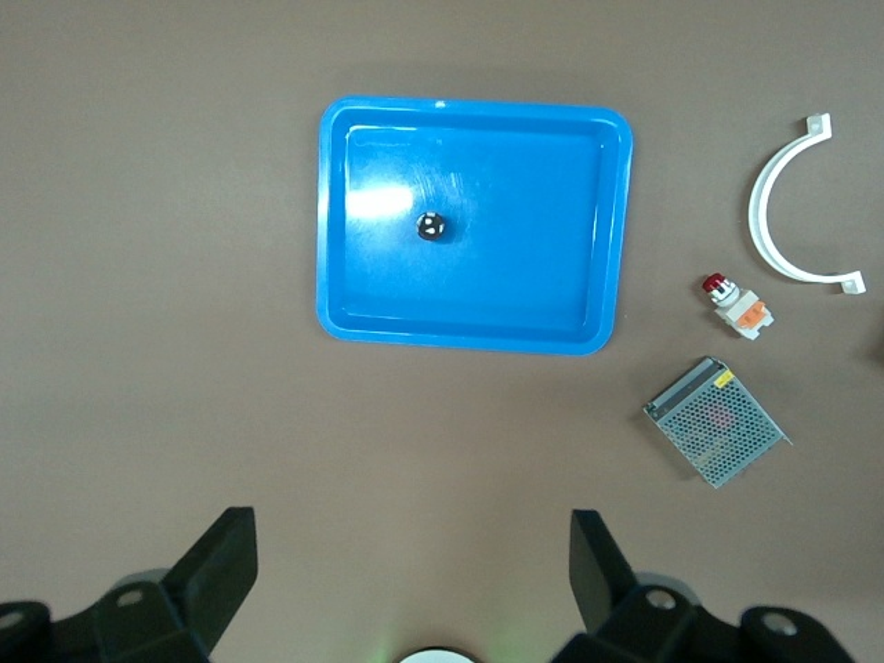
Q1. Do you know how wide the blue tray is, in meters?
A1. around 0.332m

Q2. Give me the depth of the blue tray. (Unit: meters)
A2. around 0.597m

